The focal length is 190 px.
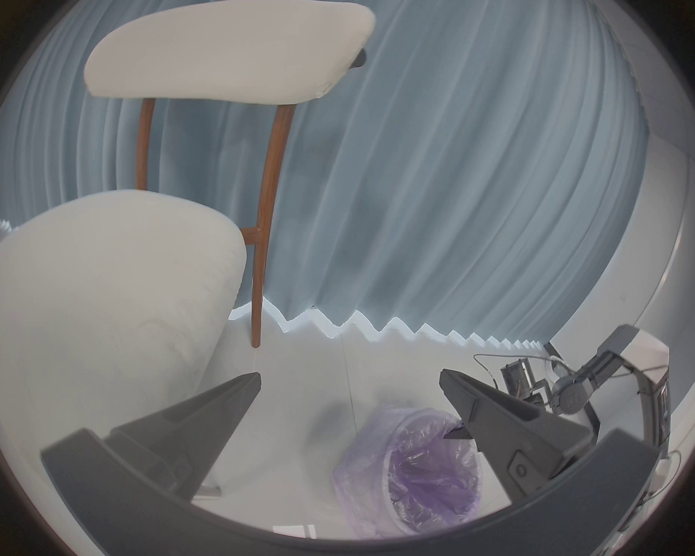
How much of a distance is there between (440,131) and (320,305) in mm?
706

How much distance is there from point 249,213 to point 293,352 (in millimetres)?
452

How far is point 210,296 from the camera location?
0.135 metres

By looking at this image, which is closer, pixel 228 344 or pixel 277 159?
pixel 277 159

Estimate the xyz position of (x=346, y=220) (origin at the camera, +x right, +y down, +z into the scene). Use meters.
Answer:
(-0.003, -0.177, 0.578)

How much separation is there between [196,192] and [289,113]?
376mm

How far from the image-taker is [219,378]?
43.5cm

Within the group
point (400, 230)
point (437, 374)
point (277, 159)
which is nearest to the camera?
point (277, 159)

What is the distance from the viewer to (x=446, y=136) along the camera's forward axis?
0.439 meters

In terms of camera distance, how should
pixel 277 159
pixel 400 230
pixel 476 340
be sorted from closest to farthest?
pixel 277 159 < pixel 400 230 < pixel 476 340

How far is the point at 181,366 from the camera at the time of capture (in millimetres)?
88

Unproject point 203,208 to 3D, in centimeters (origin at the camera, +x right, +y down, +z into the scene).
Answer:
(-22.2, -10.7, 24.3)

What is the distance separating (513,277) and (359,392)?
2.898ft

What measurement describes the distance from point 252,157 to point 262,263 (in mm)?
252

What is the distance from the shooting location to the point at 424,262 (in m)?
0.603

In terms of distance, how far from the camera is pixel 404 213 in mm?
545

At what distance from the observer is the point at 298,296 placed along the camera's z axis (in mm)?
632

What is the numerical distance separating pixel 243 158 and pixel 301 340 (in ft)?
1.914

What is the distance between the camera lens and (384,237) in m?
0.520

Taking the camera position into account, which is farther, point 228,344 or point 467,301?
point 467,301

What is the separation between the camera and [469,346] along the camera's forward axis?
0.982m

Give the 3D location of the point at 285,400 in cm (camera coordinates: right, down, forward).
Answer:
(-17.3, 34.1, 46.6)

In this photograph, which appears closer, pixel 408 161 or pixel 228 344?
pixel 408 161
